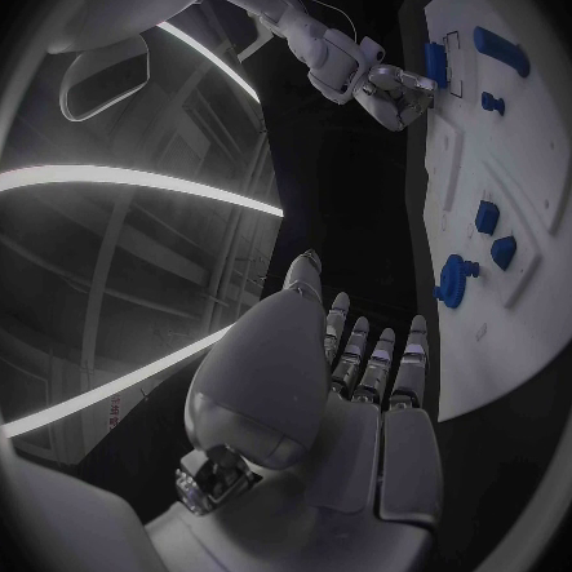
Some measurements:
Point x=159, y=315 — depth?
203.9cm

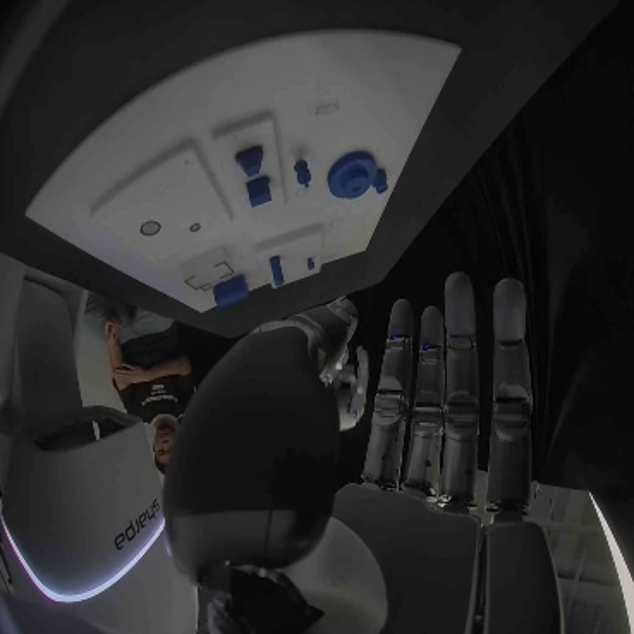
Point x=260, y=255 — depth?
35.5cm

